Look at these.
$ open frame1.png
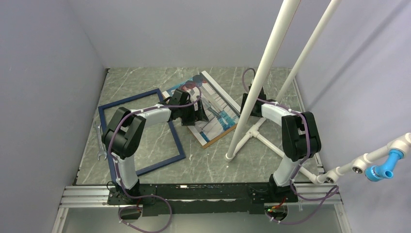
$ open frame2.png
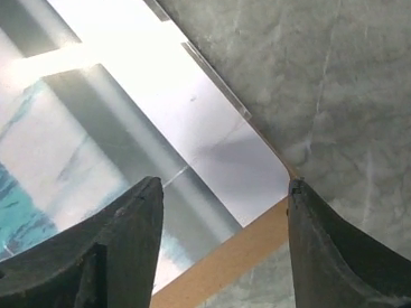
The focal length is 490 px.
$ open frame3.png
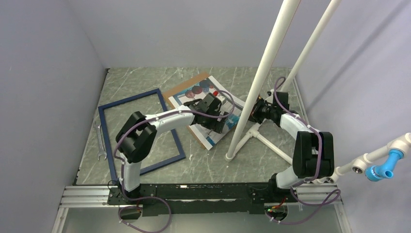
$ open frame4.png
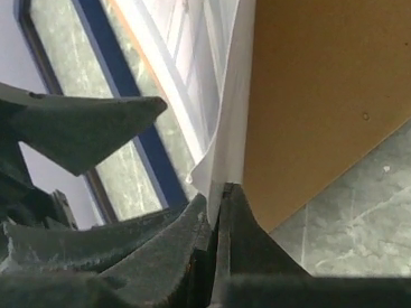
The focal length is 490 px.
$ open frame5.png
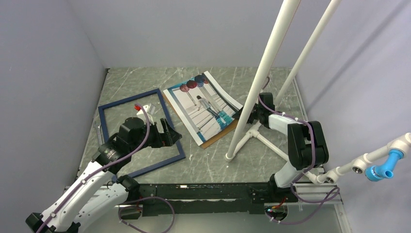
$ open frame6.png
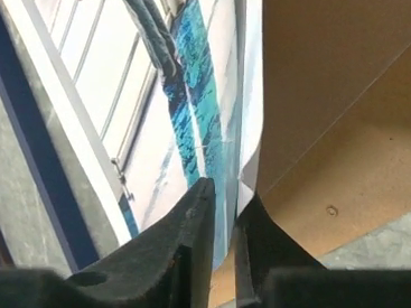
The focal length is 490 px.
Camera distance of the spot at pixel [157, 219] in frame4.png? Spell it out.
Two hundred twenty-seven millimetres.
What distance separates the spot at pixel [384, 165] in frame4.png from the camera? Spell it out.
Two hundred twenty-five millimetres.
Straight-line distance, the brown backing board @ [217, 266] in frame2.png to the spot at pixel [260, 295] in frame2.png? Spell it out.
Twenty-one millimetres.
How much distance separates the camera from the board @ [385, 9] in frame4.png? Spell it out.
One hundred eighty-seven millimetres.
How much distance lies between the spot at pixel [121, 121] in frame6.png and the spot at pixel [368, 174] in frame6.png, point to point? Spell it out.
One hundred seventy-two millimetres.
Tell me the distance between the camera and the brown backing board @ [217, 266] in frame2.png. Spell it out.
One hundred eighty-three millimetres.
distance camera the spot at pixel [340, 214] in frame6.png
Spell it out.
One hundred eighty-six millimetres.
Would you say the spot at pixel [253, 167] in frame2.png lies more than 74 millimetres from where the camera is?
Yes.
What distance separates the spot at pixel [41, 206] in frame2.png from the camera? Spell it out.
One hundred ninety-three millimetres.
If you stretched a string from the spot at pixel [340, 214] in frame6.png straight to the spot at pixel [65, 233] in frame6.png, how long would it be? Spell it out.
Two hundred eighty-three millimetres.
